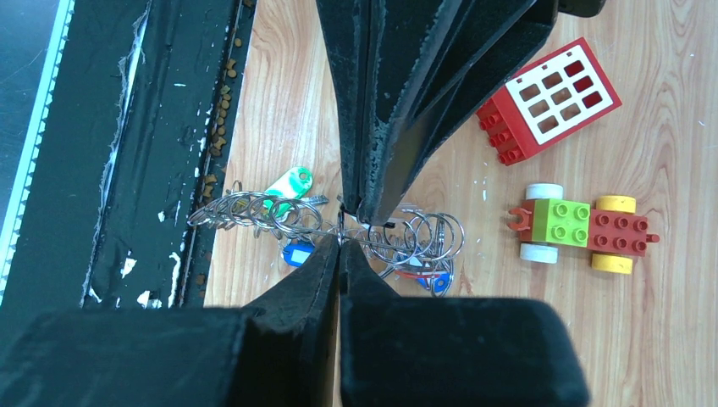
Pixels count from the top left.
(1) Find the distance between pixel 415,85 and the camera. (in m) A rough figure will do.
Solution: 0.08 metres
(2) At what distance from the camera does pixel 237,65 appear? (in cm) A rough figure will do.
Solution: 30 centimetres
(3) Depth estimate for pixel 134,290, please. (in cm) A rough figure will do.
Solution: 27 centimetres
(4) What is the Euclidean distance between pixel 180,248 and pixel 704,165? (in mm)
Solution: 459 millimetres
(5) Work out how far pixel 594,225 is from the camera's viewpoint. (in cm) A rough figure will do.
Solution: 28 centimetres
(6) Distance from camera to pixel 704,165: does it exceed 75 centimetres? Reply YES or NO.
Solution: NO
